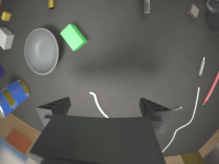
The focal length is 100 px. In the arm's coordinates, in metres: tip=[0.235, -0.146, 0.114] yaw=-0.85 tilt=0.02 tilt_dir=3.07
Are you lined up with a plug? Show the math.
Plug: pixel (201, 66)
Spot straight below the gripper: (107, 80)
Gap right in the picture ≈ 0.243 m
Gap up in the picture ≈ 0.039 m
Picture right, in the arm's axes = (cos(yaw), sin(yaw)) = (cos(-0.85), sin(-0.85)) = (0.660, -0.751)
Picture up, in the arm's axes = (-sin(yaw), cos(yaw)) = (0.751, 0.660)
Move = gap right · picture right + gap up · picture up = 0.243 · (0.660, -0.751) + 0.039 · (0.751, 0.660) = (0.190, -0.157) m
Target = tip + move = (0.235, -0.146) + (0.190, -0.157) = (0.425, -0.303) m
Length of the move = √(0.190² + (-0.157)²) = 0.246 m
Lined up (within 0.02 m)? 0.246 ≥ 0.02, so no
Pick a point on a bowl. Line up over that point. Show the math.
Bowl: pixel (41, 51)
Spot straight below the gripper: (107, 80)
Gap right in the picture ≈ -0.160 m
Gap up in the picture ≈ 0.073 m
Picture right, in the arm's axes = (cos(yaw), sin(yaw)) = (cos(-0.85), sin(-0.85)) = (0.660, -0.751)
Picture up, in the arm's axes = (-sin(yaw), cos(yaw)) = (0.751, 0.660)
Move = gap right · picture right + gap up · picture up = -0.160 · (0.660, -0.751) + 0.073 · (0.751, 0.660) = (-0.051, 0.168) m
Target = tip + move = (0.235, -0.146) + (-0.051, 0.168) = (0.184, 0.022) m
Length of the move = √((-0.051)² + 0.168²) = 0.176 m
Lined up before the move (within 0.02 m)? 0.176 ≥ 0.02, so no
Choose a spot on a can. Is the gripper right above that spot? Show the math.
Can: pixel (11, 97)
Spot straight below the gripper: (107, 80)
Gap right in the picture ≈ -0.249 m
Gap up in the picture ≈ -0.024 m
Picture right, in the arm's axes = (cos(yaw), sin(yaw)) = (cos(-0.85), sin(-0.85)) = (0.660, -0.751)
Picture up, in the arm's axes = (-sin(yaw), cos(yaw)) = (0.751, 0.660)
Move = gap right · picture right + gap up · picture up = -0.249 · (0.660, -0.751) + (-0.024) · (0.751, 0.660) = (-0.182, 0.171) m
Target = tip + move = (0.235, -0.146) + (-0.182, 0.171) = (0.053, 0.025) m
Length of the move = √((-0.182)² + 0.171²) = 0.250 m
Lined up (within 0.02 m)? 0.250 ≥ 0.02, so no
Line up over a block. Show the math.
Block: pixel (73, 37)
Spot straight below the gripper: (107, 80)
Gap right in the picture ≈ -0.061 m
Gap up in the picture ≈ 0.095 m
Picture right, in the arm's axes = (cos(yaw), sin(yaw)) = (cos(-0.85), sin(-0.85)) = (0.660, -0.751)
Picture up, in the arm's axes = (-sin(yaw), cos(yaw)) = (0.751, 0.660)
Move = gap right · picture right + gap up · picture up = -0.061 · (0.660, -0.751) + 0.095 · (0.751, 0.660) = (0.031, 0.109) m
Target = tip + move = (0.235, -0.146) + (0.031, 0.109) = (0.266, -0.037) m
Length of the move = √(0.031² + 0.109²) = 0.113 m
Lined up before the move (within 0.02 m)? 0.113 ≥ 0.02, so no
